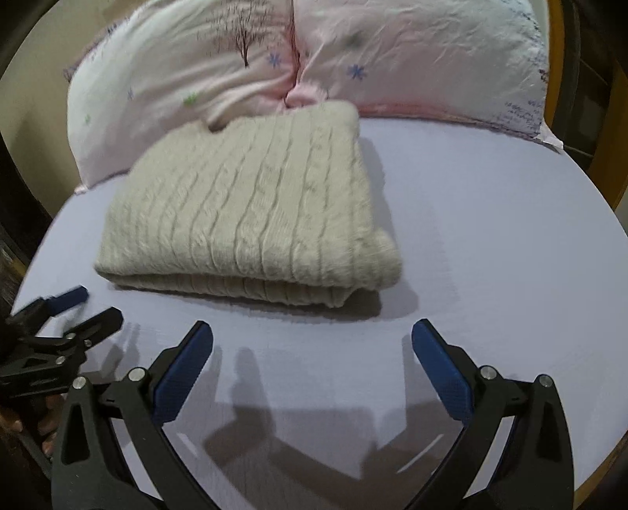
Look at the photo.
Query: Does this frame include the sweater?
Result: Yes.
Query: Can you tell how far point <465, 338> is from the camera? Reply in plain English.
Result: Close to 13.1 cm.
